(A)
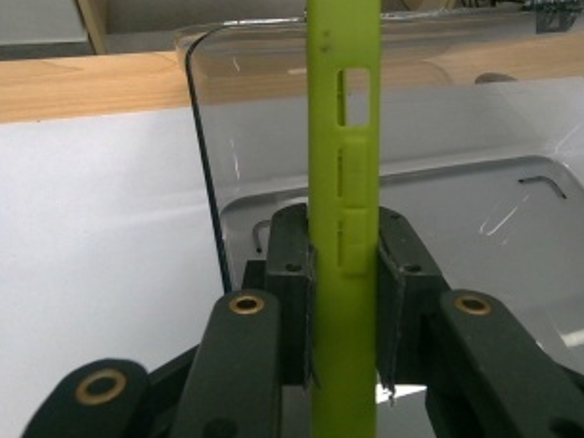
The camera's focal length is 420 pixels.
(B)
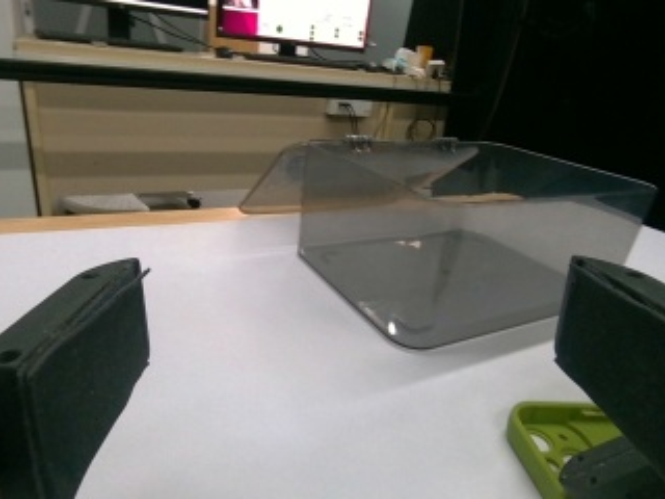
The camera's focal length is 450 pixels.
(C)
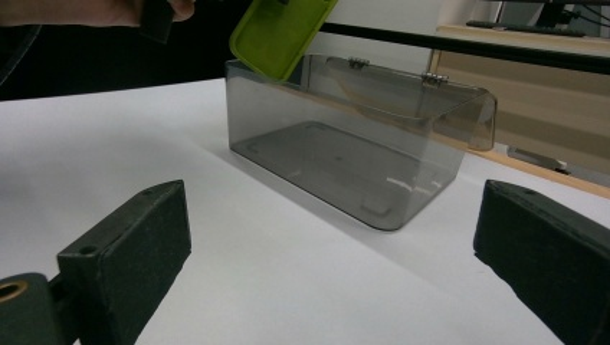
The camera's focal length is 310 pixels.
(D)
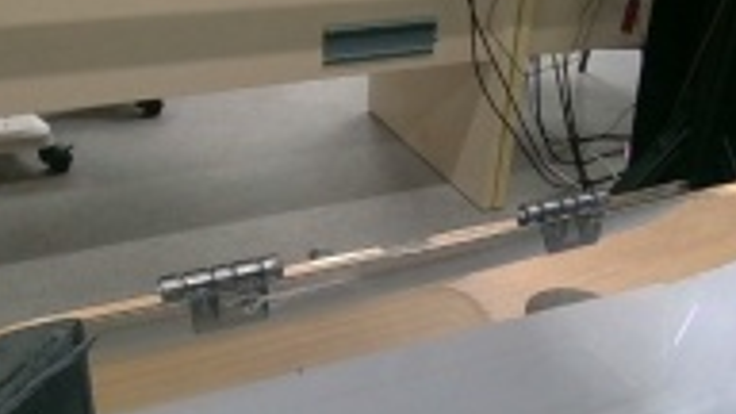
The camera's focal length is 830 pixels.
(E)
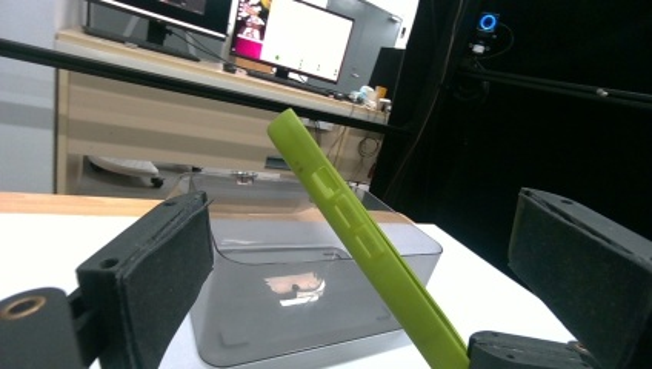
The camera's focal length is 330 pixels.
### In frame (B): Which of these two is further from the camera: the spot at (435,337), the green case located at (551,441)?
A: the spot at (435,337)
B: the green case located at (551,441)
A

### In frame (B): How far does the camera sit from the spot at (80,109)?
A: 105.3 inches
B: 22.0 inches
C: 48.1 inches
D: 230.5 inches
C

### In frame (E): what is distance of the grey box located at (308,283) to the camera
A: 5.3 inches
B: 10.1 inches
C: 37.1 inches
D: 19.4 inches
B

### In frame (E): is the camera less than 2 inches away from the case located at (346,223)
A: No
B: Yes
A

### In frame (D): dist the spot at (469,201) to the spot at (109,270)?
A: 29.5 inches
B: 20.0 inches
A

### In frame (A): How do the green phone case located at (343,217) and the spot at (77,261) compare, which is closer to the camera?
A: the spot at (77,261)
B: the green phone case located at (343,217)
B

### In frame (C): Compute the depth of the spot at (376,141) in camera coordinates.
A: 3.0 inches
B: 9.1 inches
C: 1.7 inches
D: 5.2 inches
B

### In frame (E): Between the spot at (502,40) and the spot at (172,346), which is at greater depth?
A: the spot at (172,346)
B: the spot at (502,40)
B

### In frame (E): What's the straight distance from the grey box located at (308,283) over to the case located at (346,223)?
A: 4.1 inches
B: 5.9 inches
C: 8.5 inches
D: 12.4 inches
B

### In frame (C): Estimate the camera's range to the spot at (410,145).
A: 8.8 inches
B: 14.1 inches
A

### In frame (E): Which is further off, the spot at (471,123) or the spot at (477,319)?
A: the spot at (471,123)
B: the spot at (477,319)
A

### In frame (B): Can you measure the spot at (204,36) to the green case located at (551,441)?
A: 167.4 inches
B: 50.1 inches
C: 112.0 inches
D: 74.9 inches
D

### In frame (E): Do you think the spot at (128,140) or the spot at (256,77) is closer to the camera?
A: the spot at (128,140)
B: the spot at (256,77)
A

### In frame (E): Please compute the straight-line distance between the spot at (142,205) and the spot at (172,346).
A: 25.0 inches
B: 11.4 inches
B

